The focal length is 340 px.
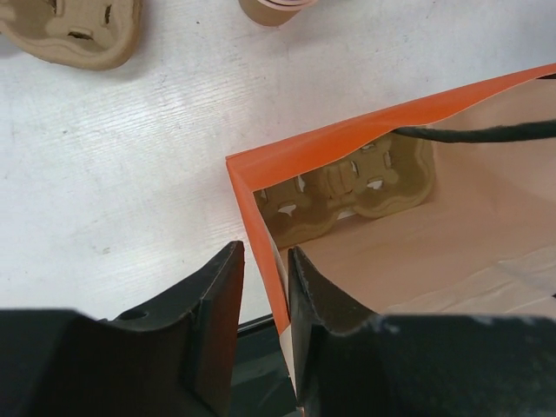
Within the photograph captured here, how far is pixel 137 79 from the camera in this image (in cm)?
34.7

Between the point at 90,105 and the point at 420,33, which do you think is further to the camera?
the point at 420,33

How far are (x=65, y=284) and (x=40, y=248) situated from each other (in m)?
0.048

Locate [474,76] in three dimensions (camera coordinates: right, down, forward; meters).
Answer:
(0.242, -0.165, 0.412)

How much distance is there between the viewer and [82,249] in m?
0.371

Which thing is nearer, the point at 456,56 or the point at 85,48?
the point at 85,48

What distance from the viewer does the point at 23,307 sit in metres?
0.371

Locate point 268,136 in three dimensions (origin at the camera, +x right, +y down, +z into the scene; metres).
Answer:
(-0.009, -0.085, 0.383)

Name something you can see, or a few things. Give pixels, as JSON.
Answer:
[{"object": "moulded pulp cup carrier", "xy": [347, 186]}]

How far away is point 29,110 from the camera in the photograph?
1.100 ft

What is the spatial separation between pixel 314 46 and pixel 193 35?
12.9 cm

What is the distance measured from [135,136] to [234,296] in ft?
0.951

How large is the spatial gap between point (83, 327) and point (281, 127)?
365 mm

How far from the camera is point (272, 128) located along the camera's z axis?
0.381 meters

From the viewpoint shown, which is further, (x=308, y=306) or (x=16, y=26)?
(x=16, y=26)

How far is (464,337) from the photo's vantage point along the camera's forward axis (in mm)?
32

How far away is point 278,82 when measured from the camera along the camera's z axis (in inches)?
14.68

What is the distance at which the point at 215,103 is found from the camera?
366 mm
